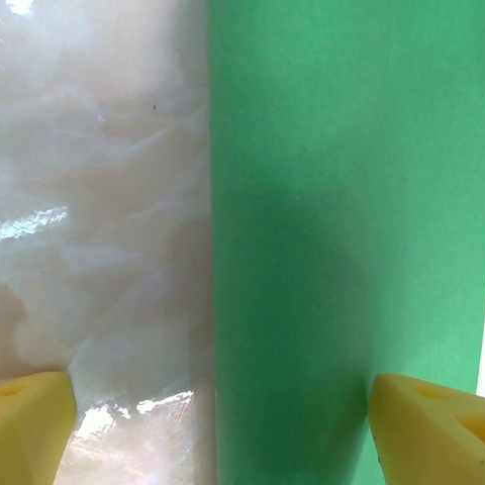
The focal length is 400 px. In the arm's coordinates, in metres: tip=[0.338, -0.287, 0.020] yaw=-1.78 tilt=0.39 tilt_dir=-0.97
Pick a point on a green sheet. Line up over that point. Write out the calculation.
Green sheet: pixel (355, 202)
Where the gripper would land: (214, 381)
Error right in the picture ≈ 0.034 m
Error up in the picture ≈ 0.044 m
Picture right, in the arm's axes = (cos(yaw), sin(yaw)) = (cos(-1.78), sin(-1.78)) = (-0.208, -0.978)
Picture up, in the arm's axes = (-sin(yaw), cos(yaw)) = (0.978, -0.208)
Move = error right × picture right + error up × picture up = 0.034 × (-0.208, -0.978) + 0.044 × (0.978, -0.208) = (0.036, -0.042) m
New position = tip + move = (0.338, -0.287) + (0.036, -0.042) = (0.374, -0.329) m
Length of the move = √(0.036² + (-0.042)²) = 0.055 m
Lined up already (within 0.02 m)? 0.055 ≥ 0.02, so no
